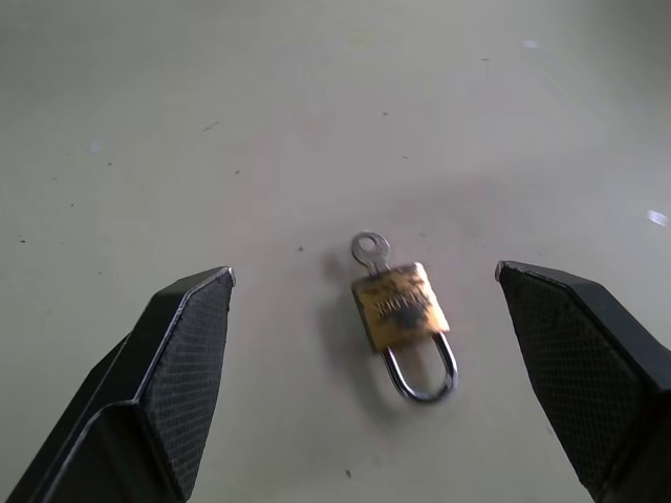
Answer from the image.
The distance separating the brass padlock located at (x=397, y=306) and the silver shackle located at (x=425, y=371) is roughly 0.8 inches.
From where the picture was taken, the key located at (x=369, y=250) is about 5.5 inches away.
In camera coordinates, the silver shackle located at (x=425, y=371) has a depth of 4.8 inches.
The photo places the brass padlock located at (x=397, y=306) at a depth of 4.9 inches.
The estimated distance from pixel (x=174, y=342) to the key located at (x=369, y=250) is 3.2 inches.
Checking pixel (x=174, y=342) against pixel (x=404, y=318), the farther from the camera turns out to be pixel (x=404, y=318).
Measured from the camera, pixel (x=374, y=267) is 5.4 inches away.
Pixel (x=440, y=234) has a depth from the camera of 5.5 inches.
